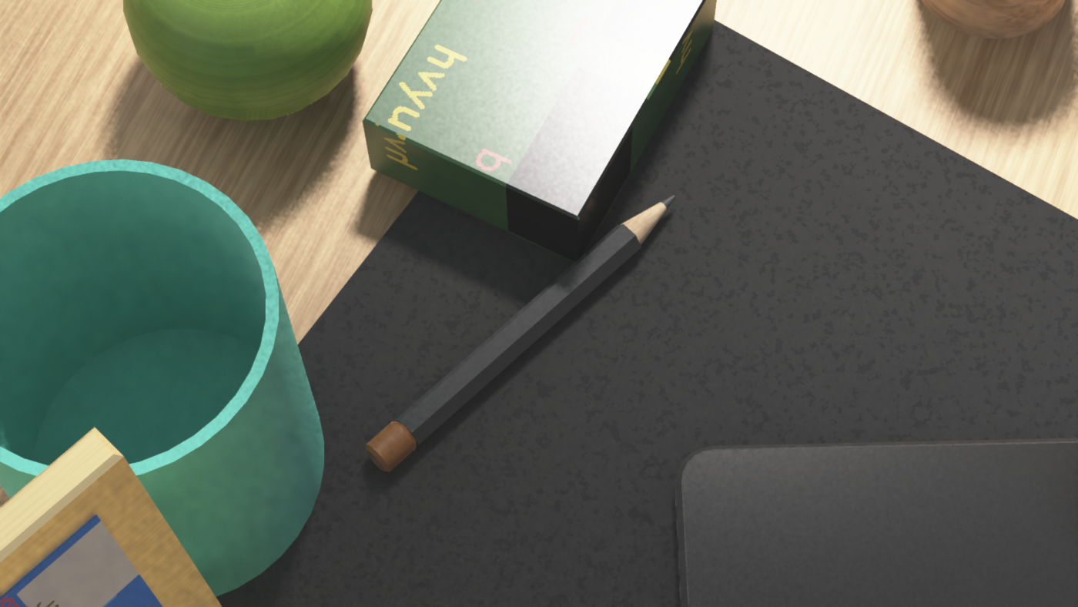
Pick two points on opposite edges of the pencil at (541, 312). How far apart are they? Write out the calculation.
Actual span: about 11.6 cm
Edge pixels: (373, 462), (673, 195)
Span in the image = sqrt((673 - 373)^2 + (462 - 195)^2) = 402 px
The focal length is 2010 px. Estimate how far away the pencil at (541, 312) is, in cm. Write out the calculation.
Distance from the camera = focal length * actual span / span in the image = 2010 * 11.6 / 402 = 58.0 cm
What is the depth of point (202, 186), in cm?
47.8
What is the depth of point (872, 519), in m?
0.533
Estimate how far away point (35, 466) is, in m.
0.449
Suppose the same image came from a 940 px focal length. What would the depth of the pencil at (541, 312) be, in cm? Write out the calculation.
Distance from the camera = focal length * actual span / span in the image = 940 * 11.6 / 402 = 27.1 cm
